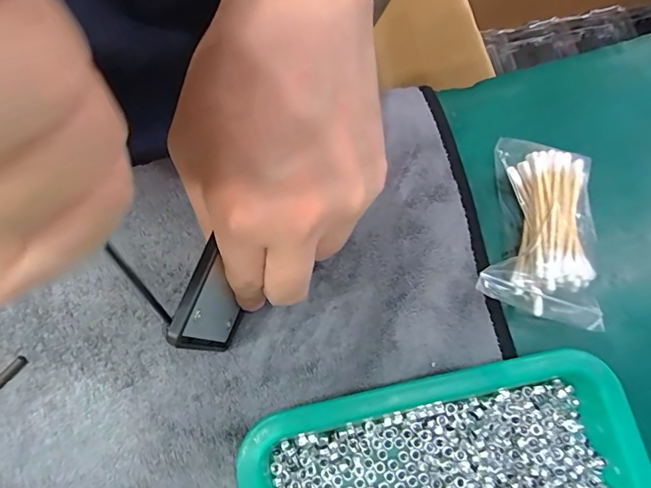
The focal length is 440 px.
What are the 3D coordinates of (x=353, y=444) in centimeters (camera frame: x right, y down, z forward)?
(1.3, 9.6, 21.3)

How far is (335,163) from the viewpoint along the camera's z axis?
154mm

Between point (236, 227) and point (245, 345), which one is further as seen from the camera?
point (245, 345)

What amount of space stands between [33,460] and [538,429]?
24.5 centimetres

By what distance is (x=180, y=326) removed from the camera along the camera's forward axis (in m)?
0.165

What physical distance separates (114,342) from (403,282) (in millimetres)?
155

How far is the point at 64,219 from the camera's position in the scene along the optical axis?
9.6 cm

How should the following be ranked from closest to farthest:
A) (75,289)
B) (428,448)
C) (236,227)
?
1. (236,227)
2. (428,448)
3. (75,289)

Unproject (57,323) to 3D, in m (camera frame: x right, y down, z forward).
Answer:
(-0.143, 0.042, 0.230)

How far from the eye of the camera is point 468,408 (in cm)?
21.3

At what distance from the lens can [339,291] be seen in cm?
23.8

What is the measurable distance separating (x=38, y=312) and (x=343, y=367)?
165 millimetres

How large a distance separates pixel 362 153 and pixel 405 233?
0.297 feet

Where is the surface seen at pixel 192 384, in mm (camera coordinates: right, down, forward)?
(-68, 72, 224)

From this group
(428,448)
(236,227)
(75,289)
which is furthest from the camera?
(75,289)

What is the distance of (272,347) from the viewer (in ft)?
0.757

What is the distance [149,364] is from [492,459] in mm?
174

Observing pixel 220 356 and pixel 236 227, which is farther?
pixel 220 356

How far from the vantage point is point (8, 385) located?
22.1cm

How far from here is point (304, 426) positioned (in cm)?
20.0

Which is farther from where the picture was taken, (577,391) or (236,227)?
(577,391)

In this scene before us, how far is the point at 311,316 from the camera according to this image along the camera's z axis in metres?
0.235

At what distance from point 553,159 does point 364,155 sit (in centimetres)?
12.7
